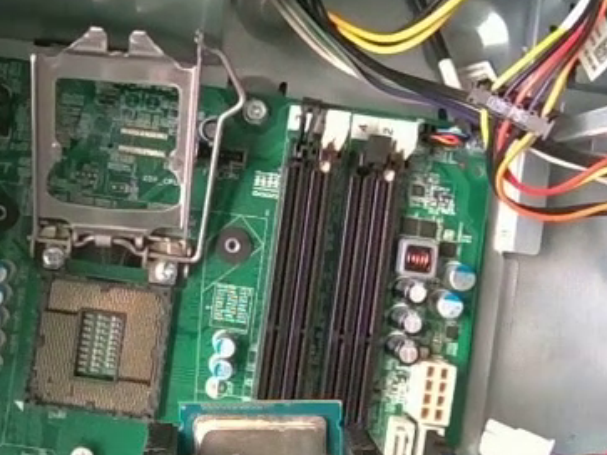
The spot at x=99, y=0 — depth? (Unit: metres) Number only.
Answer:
0.159
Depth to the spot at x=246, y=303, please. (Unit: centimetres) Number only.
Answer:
21.1
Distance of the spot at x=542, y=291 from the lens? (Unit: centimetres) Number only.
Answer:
24.2
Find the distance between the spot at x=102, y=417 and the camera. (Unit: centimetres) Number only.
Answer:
20.4
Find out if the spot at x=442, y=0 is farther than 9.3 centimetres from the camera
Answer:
Yes
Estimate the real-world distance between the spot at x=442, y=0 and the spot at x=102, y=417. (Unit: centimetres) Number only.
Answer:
15.7
